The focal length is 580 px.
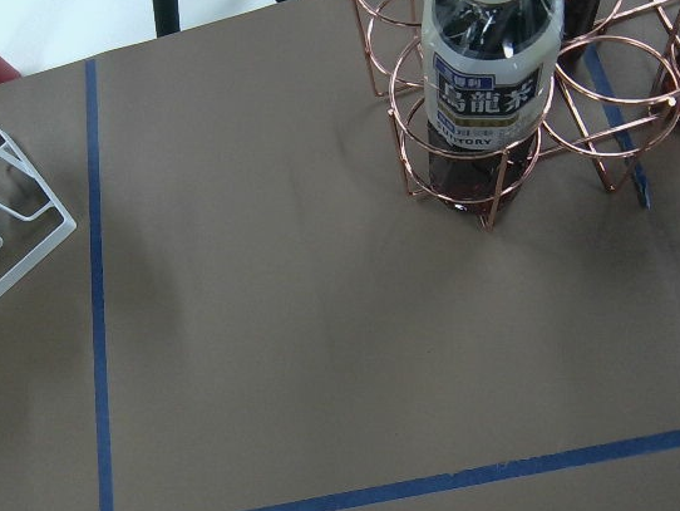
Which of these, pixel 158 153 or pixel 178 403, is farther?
pixel 158 153

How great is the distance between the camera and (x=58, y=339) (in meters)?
0.45

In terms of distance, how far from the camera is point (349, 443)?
379mm

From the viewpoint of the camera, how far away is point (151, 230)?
18.16 inches

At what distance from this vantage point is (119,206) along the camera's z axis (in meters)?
0.47

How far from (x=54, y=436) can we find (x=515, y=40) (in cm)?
39.8

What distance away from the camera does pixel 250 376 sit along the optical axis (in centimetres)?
40.8

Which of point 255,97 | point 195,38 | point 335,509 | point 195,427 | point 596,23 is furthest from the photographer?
point 195,38

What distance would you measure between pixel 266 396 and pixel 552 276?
21.0 cm

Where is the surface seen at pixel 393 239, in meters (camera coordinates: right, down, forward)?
(0.038, -0.012, 0.418)

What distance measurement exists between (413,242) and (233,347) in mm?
148

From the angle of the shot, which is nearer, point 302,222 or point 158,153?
point 302,222

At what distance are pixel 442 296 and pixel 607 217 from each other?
0.406ft

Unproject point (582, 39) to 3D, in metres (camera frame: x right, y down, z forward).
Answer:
(0.158, -0.140, 0.380)

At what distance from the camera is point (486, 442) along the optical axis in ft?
1.19

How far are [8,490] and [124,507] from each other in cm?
9.3

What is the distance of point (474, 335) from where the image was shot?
385 millimetres

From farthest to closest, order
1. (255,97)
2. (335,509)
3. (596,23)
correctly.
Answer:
1. (255,97)
2. (596,23)
3. (335,509)

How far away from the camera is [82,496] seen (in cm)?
40.4

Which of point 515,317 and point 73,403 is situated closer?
point 515,317

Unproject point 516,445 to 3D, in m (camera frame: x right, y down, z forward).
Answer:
(0.110, 0.118, 0.358)

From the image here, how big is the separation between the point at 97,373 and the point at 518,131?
0.34 m

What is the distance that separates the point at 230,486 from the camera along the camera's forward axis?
1.268 ft
